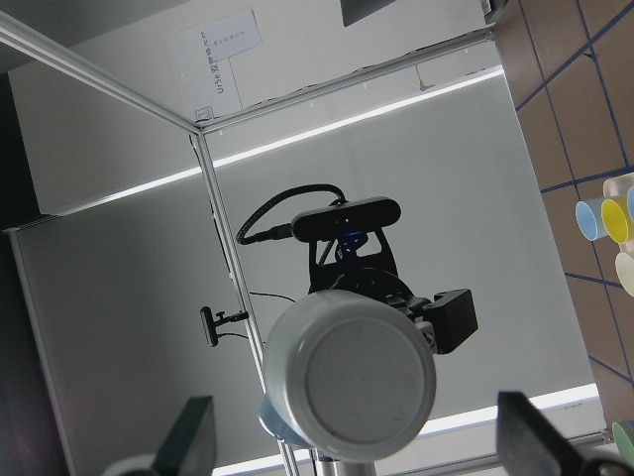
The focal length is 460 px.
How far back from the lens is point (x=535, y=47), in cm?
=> Approximately 107.9 centimeters.
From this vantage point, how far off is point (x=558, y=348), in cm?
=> Maybe 211.6 centimeters.
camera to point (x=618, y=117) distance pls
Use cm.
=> 81.8 centimeters.
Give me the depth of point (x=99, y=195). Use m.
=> Approximately 2.599 meters.
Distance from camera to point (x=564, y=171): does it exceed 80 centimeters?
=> yes
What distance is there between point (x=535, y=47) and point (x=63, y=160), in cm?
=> Straight line: 254.1 centimeters.
